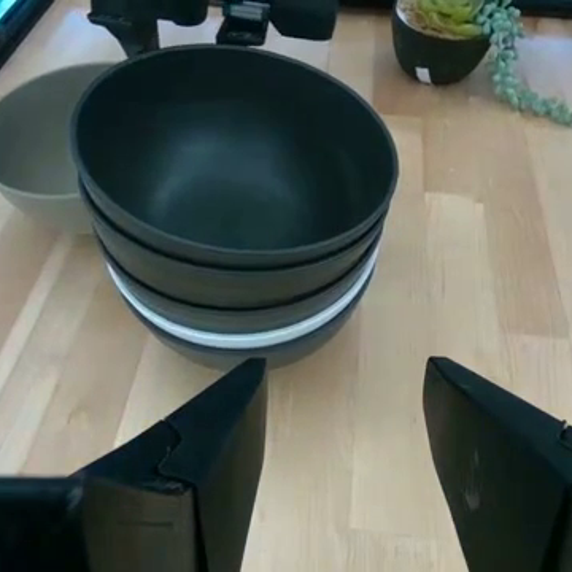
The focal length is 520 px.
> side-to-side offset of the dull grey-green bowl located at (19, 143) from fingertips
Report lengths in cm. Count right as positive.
-22
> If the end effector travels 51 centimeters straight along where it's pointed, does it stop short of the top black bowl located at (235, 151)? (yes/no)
no
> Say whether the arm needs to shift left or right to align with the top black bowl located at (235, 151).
left
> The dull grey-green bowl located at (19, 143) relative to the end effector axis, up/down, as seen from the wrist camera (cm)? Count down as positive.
-3
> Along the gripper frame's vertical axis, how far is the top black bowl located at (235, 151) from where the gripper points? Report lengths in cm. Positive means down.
-3
